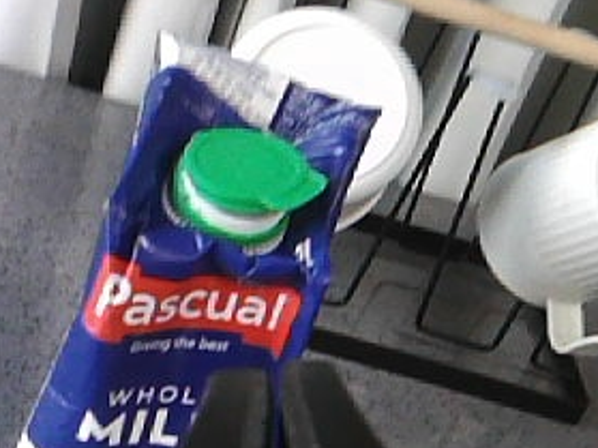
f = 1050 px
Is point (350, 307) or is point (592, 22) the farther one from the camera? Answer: Point (592, 22)
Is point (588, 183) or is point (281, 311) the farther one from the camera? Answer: Point (588, 183)
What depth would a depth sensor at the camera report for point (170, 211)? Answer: 24.6 centimeters
